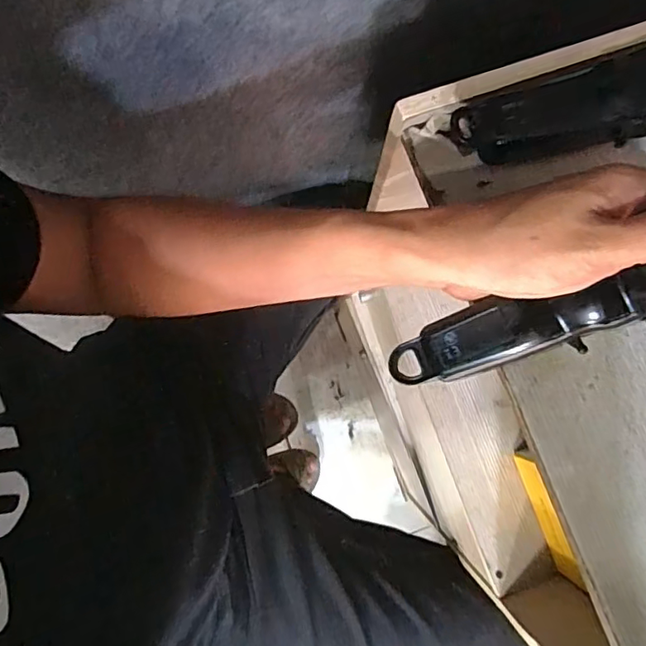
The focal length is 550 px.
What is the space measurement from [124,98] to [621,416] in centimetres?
42.4

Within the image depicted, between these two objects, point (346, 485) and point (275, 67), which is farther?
point (346, 485)

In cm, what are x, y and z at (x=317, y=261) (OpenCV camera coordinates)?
(-0.4, -3.7, 31.2)

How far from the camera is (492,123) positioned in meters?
0.297

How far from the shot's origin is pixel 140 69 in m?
0.409

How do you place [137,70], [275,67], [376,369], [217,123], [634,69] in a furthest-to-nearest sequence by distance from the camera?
[376,369], [217,123], [275,67], [137,70], [634,69]

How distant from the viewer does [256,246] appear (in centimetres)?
32.3

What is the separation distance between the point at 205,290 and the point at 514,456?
14.78 inches

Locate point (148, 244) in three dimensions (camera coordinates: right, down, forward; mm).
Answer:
(-113, -52, 350)

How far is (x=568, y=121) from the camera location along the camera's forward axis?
0.298 m

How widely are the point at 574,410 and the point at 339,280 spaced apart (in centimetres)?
14.9

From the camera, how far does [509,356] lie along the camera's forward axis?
288mm

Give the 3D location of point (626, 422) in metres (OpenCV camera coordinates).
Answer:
(0.166, 0.052, 0.307)

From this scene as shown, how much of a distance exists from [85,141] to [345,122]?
0.289 meters

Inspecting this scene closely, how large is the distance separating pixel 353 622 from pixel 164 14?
1.989 feet

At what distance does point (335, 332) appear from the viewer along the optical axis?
1152 millimetres

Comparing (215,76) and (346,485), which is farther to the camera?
(346,485)

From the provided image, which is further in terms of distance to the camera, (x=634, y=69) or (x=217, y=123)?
(x=217, y=123)

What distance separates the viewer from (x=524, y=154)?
0.995 feet

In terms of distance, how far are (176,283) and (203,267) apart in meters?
0.028

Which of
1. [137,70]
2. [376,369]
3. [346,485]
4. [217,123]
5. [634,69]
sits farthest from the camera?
[346,485]

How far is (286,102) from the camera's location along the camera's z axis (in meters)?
0.539

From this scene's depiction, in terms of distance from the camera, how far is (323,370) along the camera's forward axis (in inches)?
46.71
